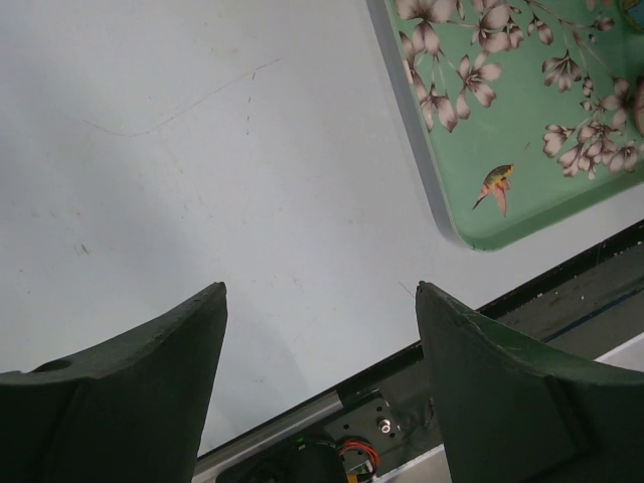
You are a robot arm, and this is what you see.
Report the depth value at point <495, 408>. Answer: 8.0 cm
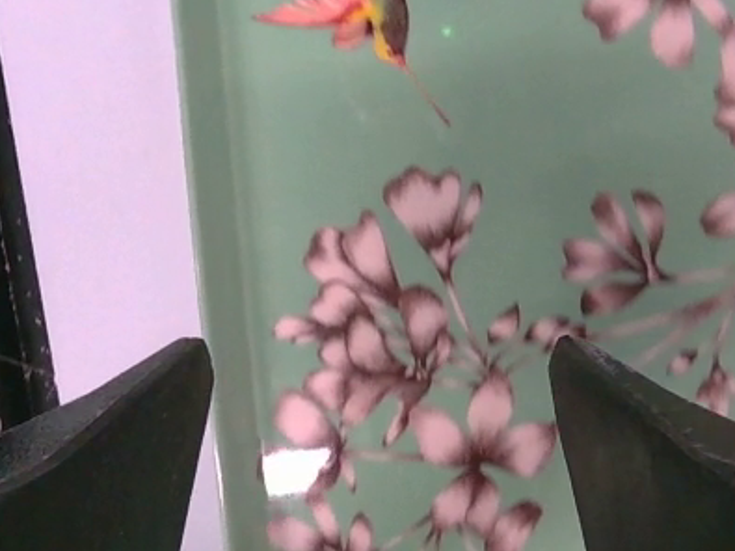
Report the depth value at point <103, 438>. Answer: 9.6 cm
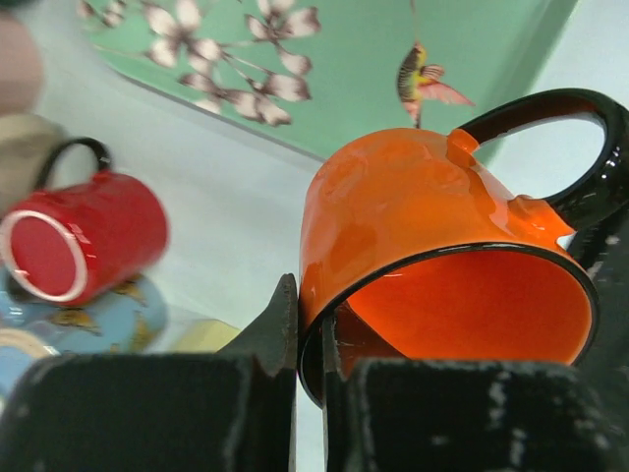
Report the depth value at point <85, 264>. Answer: 26.1 cm
